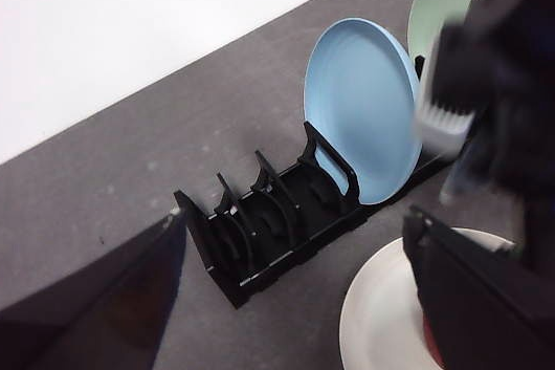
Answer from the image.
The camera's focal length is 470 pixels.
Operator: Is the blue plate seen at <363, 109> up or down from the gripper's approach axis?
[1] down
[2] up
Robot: [1] down
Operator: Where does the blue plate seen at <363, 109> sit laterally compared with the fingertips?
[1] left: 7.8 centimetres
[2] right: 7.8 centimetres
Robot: [2] right: 7.8 centimetres
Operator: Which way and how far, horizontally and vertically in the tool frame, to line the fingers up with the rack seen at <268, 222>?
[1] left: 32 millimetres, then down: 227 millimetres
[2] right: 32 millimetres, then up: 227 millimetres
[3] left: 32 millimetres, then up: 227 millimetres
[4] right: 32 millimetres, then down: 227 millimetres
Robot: [1] left: 32 millimetres, then down: 227 millimetres
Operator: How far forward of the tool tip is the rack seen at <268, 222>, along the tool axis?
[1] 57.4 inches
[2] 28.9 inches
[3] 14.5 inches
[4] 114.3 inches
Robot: [3] 14.5 inches
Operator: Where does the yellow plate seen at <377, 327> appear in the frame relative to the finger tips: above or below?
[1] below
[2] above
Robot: [1] below
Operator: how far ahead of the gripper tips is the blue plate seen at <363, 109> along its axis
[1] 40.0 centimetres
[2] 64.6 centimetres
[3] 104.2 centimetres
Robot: [1] 40.0 centimetres
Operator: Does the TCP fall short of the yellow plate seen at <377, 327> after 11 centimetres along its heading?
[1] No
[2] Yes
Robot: [2] Yes
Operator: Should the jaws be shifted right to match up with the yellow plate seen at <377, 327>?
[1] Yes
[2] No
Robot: [1] Yes
